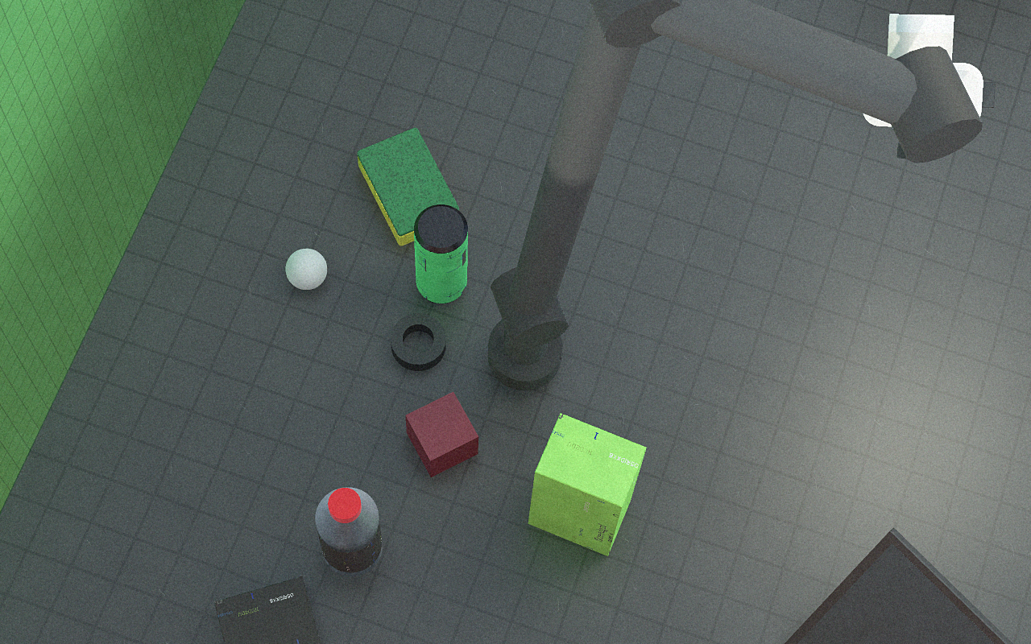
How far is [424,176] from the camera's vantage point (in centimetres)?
197.0

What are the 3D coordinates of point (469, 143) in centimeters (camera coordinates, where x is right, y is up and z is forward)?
(-5.0, 19.2, 202.2)

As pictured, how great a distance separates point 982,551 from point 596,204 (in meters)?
0.534

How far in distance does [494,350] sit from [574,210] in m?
0.345

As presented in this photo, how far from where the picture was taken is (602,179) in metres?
2.011

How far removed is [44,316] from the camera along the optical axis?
238.6 cm

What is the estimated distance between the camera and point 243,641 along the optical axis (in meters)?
1.779

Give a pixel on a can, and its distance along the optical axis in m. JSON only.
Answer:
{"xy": [440, 253], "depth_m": 1.829}

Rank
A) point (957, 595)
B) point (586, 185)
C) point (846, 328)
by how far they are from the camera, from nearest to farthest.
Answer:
1. point (586, 185)
2. point (957, 595)
3. point (846, 328)

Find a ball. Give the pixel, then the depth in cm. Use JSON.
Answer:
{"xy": [306, 269], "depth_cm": 191.5}

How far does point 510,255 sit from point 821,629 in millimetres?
506

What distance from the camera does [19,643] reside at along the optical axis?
1.801 metres

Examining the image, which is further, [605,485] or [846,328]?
[846,328]

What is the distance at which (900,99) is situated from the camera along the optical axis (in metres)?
1.325

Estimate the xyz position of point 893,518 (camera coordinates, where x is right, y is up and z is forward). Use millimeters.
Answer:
(378, -197, 1876)

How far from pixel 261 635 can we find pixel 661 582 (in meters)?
0.392

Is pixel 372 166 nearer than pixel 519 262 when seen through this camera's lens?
No

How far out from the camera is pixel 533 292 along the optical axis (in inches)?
67.95

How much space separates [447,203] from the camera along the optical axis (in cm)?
195.9
